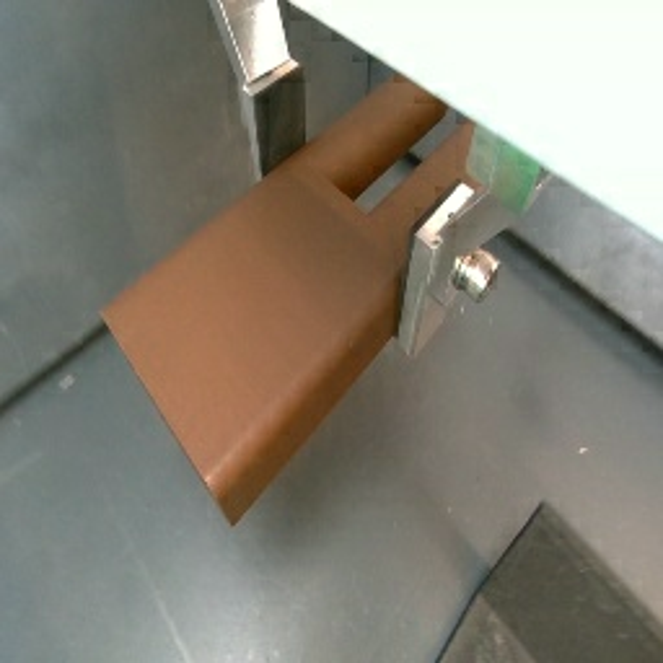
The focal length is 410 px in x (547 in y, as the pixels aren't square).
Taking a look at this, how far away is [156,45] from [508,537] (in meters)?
0.27

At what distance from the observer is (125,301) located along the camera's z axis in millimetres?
120

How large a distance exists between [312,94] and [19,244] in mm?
191

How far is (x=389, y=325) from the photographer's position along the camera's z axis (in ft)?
0.43

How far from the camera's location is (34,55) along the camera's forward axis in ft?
0.67

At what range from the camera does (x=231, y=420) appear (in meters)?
0.10

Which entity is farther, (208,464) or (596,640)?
(596,640)

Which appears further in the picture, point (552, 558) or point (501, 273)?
point (501, 273)

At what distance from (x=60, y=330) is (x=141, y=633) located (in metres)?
0.12

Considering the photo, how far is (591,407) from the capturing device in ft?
0.70

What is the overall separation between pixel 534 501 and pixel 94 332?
241 millimetres

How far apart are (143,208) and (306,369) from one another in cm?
17.1

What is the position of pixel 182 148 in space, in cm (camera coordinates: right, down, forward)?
(-8.5, -8.2, 24.2)

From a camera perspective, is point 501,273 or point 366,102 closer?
point 366,102

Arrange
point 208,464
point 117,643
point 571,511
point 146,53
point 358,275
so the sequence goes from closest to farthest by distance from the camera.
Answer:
point 208,464 < point 358,275 < point 117,643 < point 571,511 < point 146,53

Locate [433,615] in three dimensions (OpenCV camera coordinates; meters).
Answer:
(0.047, 0.091, 0.172)

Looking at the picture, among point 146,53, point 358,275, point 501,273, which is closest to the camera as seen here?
point 358,275

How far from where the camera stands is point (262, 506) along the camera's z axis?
7.53 inches

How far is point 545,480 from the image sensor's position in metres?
0.20

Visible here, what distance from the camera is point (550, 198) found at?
0.804ft

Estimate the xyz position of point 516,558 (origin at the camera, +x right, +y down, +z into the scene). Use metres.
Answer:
(0.077, 0.068, 0.160)

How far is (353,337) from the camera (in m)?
0.12

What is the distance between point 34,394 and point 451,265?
222 millimetres
